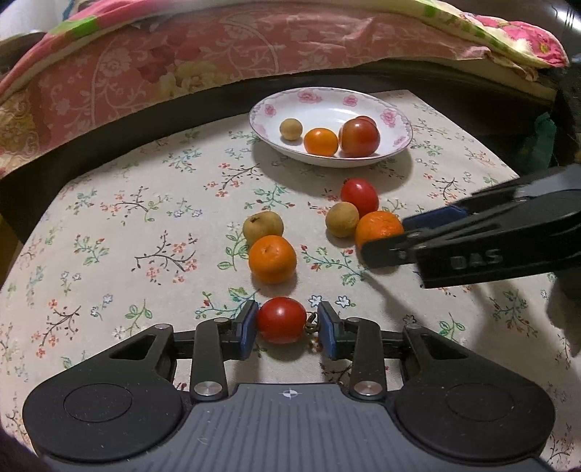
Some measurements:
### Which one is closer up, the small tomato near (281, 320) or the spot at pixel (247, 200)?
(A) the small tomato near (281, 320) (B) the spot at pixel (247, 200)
(A)

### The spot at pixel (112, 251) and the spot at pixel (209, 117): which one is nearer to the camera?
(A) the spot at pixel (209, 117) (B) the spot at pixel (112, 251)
(B)

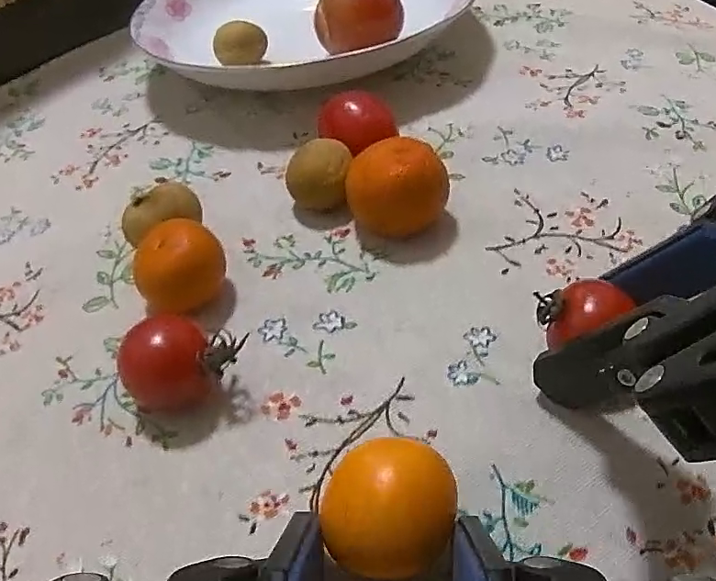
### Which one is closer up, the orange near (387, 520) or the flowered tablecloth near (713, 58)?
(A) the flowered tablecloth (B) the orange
(B)

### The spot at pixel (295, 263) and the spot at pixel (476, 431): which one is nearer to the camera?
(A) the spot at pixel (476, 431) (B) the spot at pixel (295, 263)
(A)

